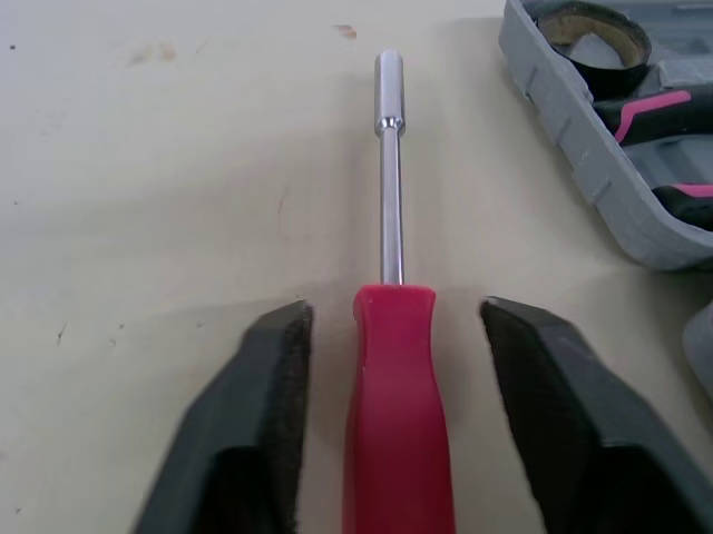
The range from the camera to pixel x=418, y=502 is 77 mm.
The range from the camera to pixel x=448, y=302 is 108 mm.
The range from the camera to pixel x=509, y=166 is 129 mm.
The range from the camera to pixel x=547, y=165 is 131 mm.
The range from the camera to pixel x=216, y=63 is 145 mm.
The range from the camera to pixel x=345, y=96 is 141 mm.
